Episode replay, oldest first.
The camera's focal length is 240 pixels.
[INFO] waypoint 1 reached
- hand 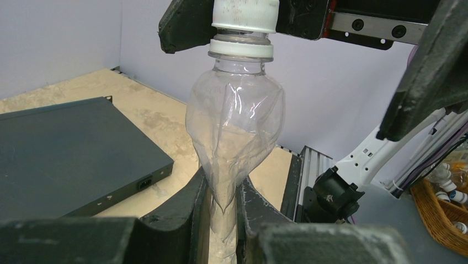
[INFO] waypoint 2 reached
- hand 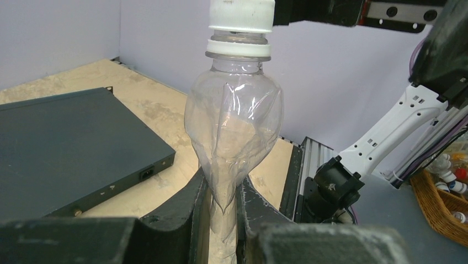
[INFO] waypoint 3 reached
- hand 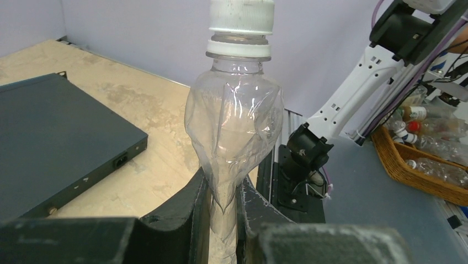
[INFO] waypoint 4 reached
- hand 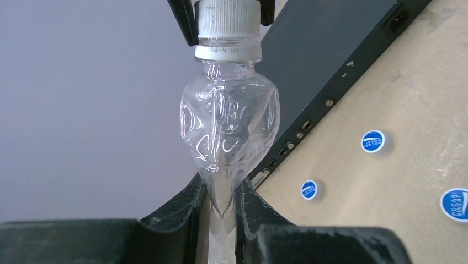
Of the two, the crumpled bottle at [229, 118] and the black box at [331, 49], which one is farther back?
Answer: black box
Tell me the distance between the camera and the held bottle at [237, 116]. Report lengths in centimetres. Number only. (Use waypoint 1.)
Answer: 11.0
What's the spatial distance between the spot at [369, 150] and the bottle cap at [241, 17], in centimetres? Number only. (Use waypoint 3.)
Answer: 83.7
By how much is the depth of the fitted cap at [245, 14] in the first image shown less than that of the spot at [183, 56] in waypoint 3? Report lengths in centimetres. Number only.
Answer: 65.6
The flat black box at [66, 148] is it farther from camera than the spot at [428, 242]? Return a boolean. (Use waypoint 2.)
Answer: False
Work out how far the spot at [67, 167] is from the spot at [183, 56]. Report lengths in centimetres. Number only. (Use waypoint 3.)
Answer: 48.7
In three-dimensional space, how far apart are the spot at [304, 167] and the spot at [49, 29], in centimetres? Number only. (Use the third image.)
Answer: 83.3
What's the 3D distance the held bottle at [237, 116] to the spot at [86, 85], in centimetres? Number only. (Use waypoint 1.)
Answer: 76.1
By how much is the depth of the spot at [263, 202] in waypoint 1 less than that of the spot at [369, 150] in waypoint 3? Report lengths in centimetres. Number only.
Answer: 71.0
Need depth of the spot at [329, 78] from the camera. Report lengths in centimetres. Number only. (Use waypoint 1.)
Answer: 67.4
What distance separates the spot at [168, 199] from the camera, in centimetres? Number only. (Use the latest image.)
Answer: 9.2
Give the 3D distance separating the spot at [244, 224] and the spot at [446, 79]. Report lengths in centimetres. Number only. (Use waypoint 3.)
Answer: 87.7
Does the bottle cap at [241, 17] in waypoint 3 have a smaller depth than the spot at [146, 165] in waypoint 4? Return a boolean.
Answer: True
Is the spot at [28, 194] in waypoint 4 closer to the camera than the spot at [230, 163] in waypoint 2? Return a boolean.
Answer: False
